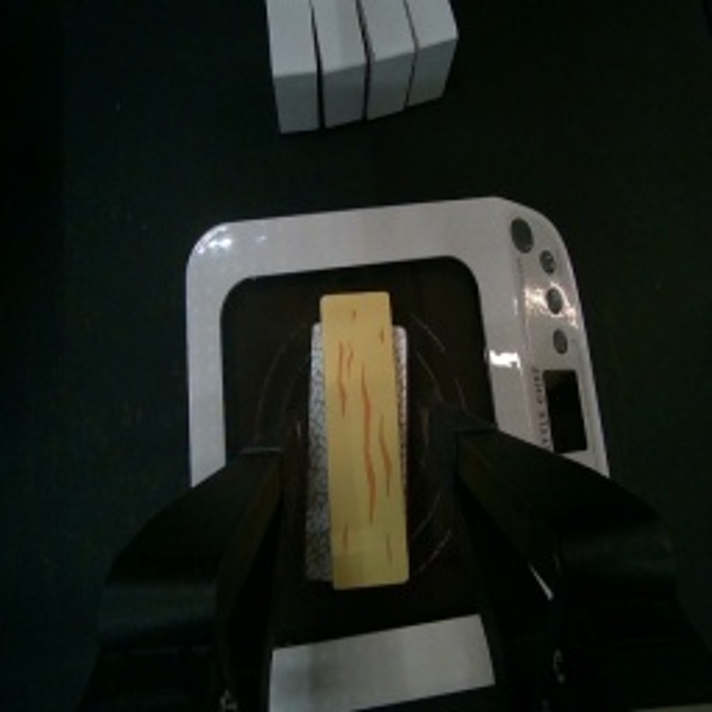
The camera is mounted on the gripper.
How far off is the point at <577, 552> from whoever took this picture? 2.8 inches
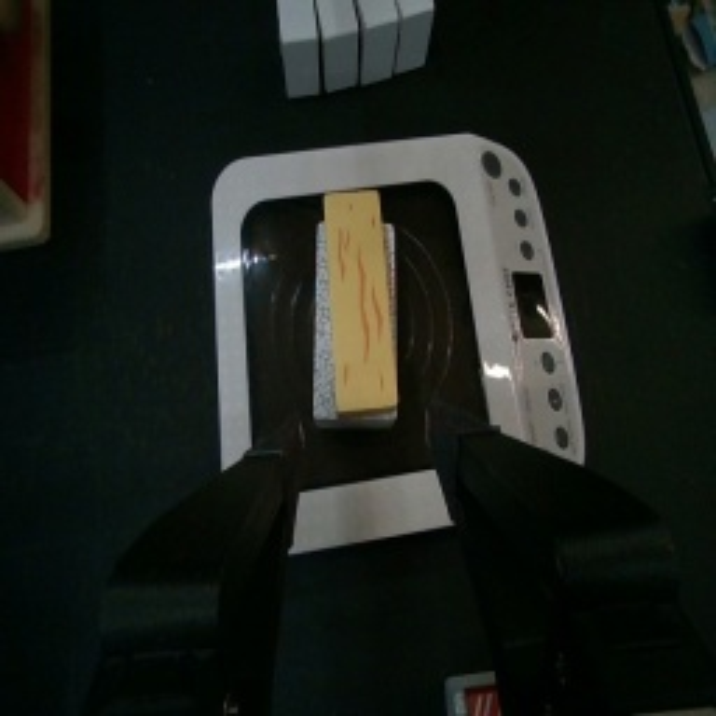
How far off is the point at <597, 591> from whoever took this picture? 2.8 inches
